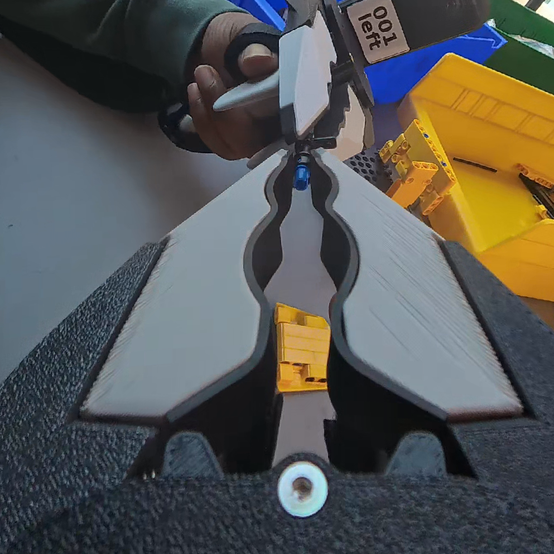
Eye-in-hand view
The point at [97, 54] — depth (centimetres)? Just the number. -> 33.0
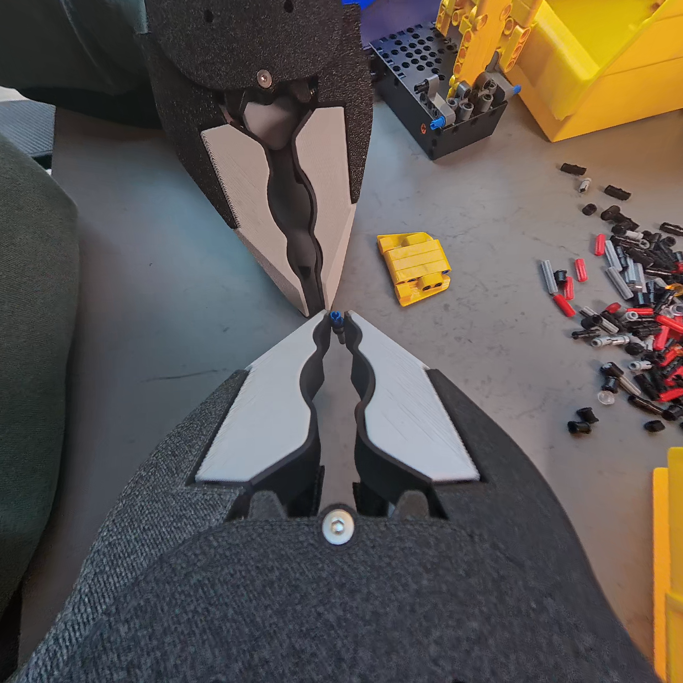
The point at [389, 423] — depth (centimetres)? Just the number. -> 7.6
